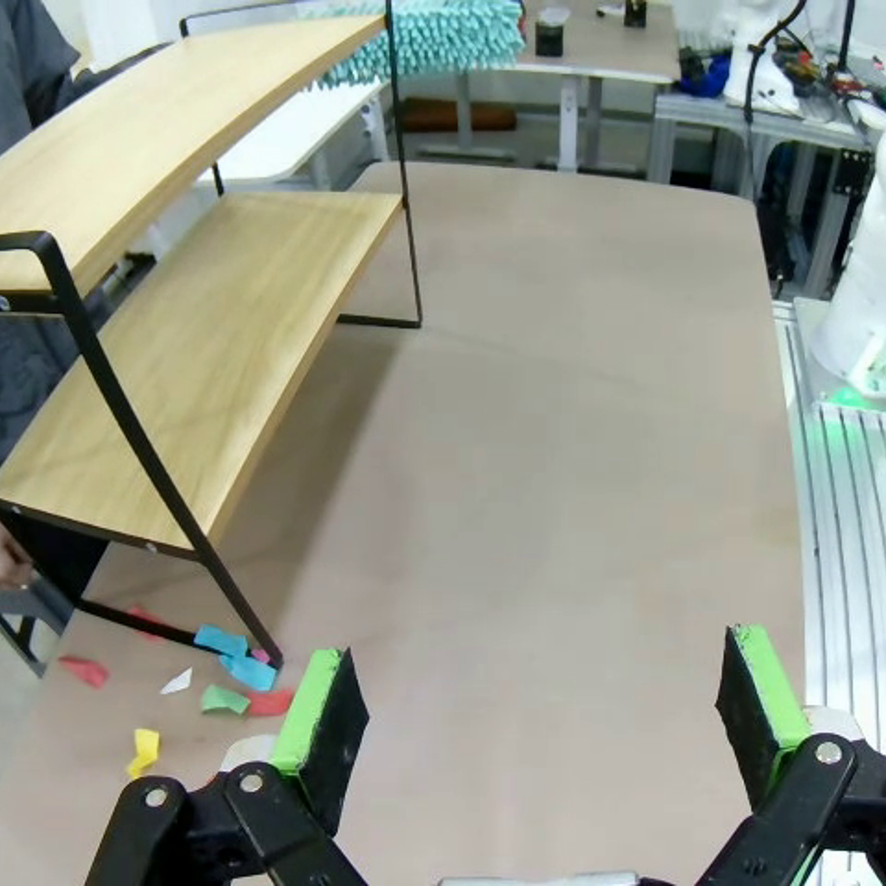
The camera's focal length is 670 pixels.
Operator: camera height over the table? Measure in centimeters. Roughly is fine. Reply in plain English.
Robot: It's 46 cm up.
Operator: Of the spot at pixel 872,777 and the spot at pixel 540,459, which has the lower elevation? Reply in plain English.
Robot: It's the spot at pixel 540,459.
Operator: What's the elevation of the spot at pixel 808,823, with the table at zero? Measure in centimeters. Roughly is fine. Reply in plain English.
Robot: It's 37 cm up.
